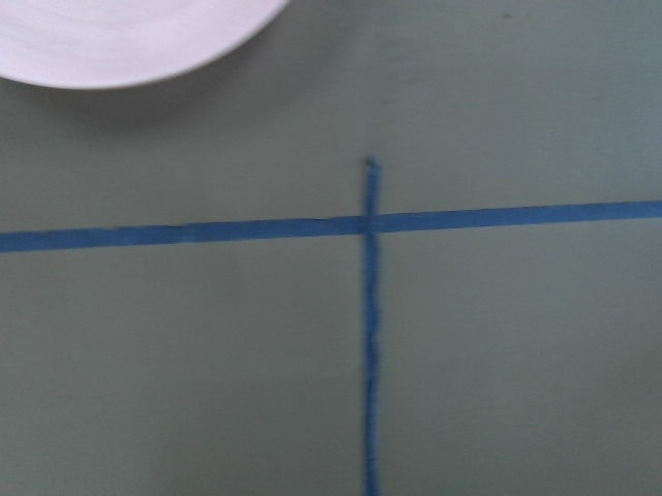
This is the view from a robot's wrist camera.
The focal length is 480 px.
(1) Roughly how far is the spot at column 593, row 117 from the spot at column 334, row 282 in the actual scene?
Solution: Around 7.1 inches
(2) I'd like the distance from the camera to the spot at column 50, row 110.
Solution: Around 9.6 inches
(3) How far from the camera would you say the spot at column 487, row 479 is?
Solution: Around 11.5 inches
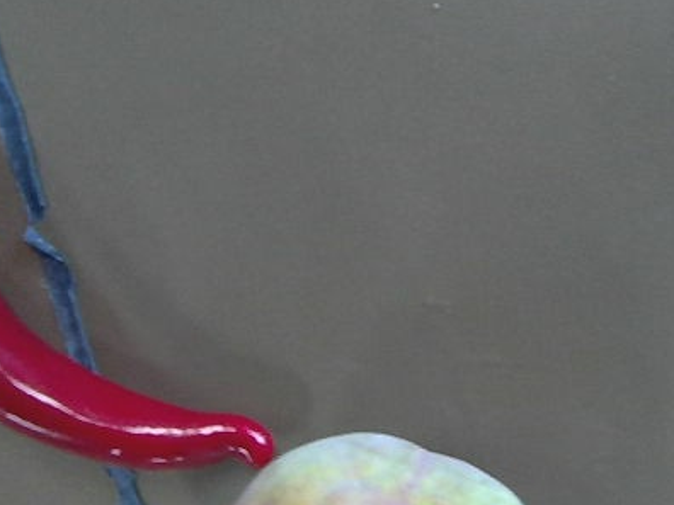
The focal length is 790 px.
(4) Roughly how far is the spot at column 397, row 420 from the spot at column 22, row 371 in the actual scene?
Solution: Around 4.2 inches
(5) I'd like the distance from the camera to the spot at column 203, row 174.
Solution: Around 9.4 inches
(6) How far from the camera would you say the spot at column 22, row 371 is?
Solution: Around 9.1 inches
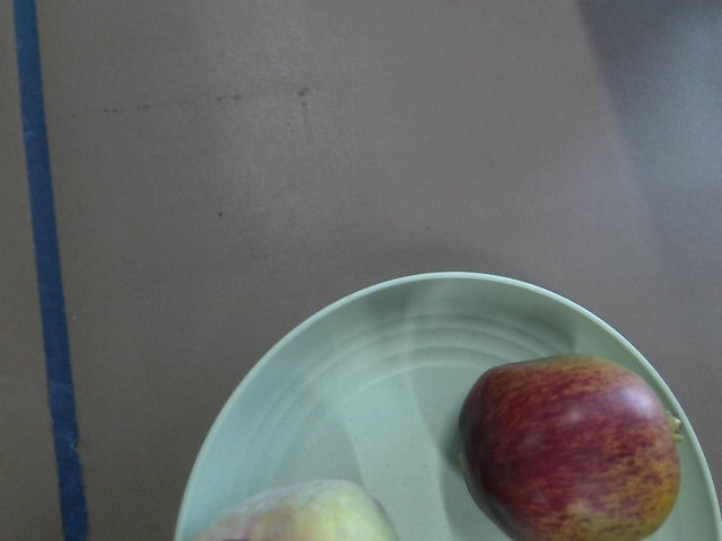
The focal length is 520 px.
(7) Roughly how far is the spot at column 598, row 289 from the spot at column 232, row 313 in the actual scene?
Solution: Around 7.2 inches
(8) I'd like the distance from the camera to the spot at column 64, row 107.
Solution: Around 9.6 inches
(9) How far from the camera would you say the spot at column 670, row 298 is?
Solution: Around 10.7 inches
